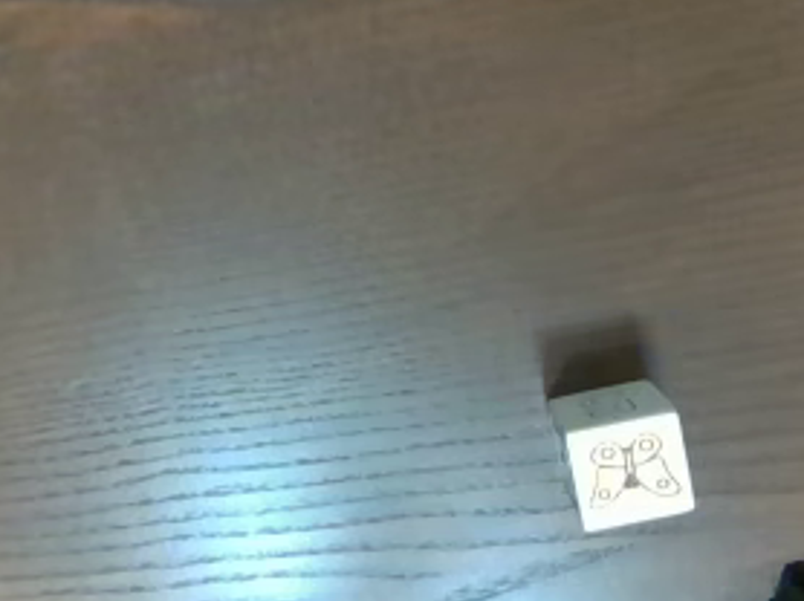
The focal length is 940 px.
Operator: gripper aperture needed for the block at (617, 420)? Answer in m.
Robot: I'd say 0.030 m.
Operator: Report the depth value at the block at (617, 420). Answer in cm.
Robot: About 24.7 cm from the camera.
